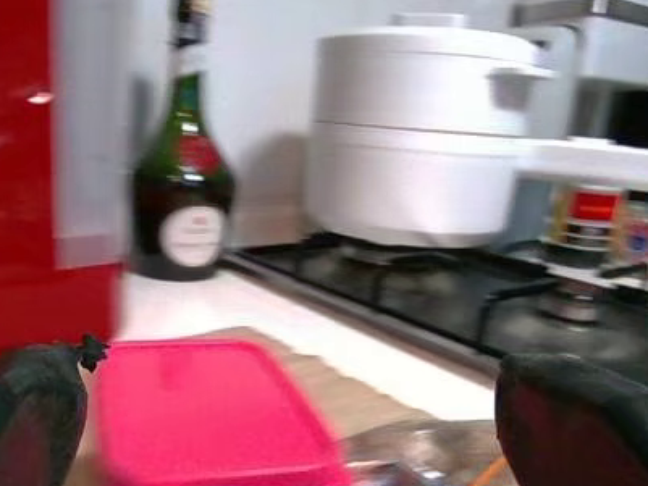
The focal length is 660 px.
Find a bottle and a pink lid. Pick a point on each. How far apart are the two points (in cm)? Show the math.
Bottle: pixel (183, 186), depth ≈ 53.2 cm
Pink lid: pixel (204, 420), depth ≈ 18.0 cm
Difference across the image ≈ 13.1 cm
Depth difference = 53.2 − 18.0 = 35.2 cm
Total distance = √(difference across the image² + depth difference²) = √(13.1² + 35.2²) = 37.6 cm
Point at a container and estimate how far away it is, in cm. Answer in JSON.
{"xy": [218, 460], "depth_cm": 16.1}
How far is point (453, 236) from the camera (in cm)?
53.4
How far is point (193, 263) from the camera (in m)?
0.553
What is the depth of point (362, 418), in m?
0.330
